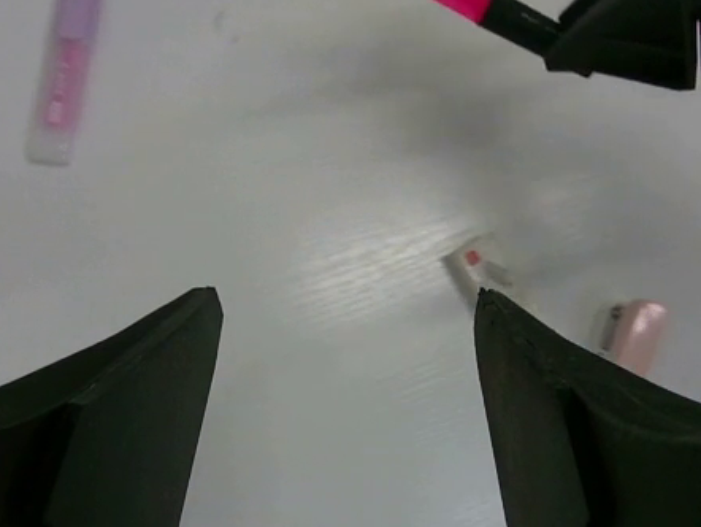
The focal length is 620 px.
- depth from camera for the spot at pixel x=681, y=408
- about 3.0 inches
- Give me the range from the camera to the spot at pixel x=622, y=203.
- about 17.3 inches
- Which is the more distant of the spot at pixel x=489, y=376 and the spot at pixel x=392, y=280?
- the spot at pixel x=392, y=280
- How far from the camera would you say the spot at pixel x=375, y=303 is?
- about 15.6 inches
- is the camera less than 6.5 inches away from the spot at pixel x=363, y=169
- no
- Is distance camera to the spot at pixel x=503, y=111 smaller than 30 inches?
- yes
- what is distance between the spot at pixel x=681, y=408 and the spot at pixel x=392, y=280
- about 12.8 inches
